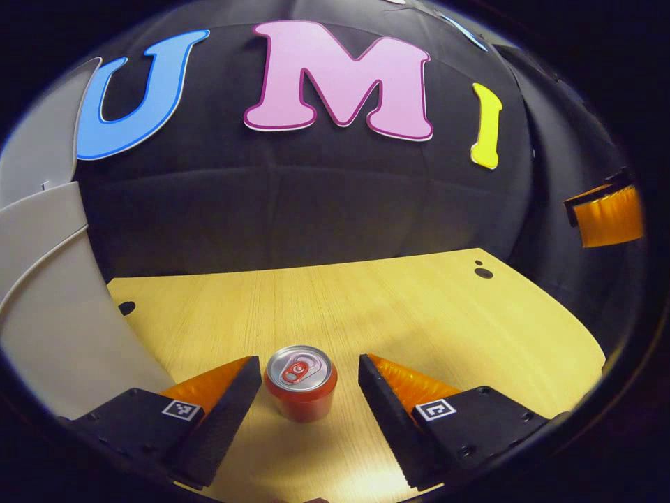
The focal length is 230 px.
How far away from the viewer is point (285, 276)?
0.48 metres

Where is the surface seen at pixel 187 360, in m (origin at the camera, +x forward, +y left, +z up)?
(0.240, 0.215, -0.186)

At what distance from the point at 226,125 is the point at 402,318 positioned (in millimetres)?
479

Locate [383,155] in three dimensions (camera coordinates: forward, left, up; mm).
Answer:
(385, -97, 207)

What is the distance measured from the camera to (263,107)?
0.900 ft

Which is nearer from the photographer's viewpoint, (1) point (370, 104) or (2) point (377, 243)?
(1) point (370, 104)

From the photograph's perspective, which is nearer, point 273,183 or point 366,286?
point 273,183

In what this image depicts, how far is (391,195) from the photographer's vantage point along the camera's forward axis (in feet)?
1.47

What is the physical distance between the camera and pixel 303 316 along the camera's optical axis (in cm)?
36.9

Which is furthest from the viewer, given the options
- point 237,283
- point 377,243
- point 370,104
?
point 377,243

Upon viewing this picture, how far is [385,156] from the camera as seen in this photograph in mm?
388

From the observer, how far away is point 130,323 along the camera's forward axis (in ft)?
0.89

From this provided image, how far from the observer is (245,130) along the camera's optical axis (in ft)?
0.96

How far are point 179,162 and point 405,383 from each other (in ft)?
1.42

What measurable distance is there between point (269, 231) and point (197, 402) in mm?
392

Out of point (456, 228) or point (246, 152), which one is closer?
point (246, 152)

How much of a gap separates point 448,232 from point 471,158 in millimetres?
239

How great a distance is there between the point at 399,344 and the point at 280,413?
8.26 inches

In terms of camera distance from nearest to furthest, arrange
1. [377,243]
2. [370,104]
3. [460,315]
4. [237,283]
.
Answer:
[370,104], [460,315], [237,283], [377,243]

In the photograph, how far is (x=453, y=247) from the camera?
606mm

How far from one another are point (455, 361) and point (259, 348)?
30.5 centimetres

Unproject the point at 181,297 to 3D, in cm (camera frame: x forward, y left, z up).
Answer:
(37.0, 31.1, -10.6)

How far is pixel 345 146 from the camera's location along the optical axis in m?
0.36
